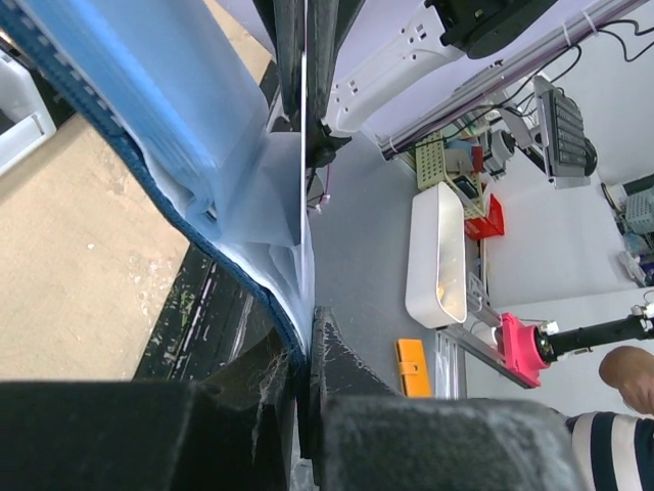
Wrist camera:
Depth-wise, of point (x=425, y=143) and point (x=253, y=437), the nearer is point (x=253, y=437).
Depth-wise, of point (x=359, y=320) and point (x=254, y=383), the nearer is point (x=254, y=383).
Depth-wise, of point (x=226, y=274) and point (x=611, y=288), the nearer is point (x=226, y=274).
The Euclidean distance from point (x=226, y=274) to point (x=359, y=320) measures twenty-six centimetres.
In camera coordinates, point (x=72, y=281) has a depth of forty centimetres.
Point (x=425, y=143) lies at a distance from point (x=72, y=281) of about eighty-six centimetres.
Straight-line distance, point (x=611, y=288) to point (x=254, y=383): two hundred ninety-one centimetres.
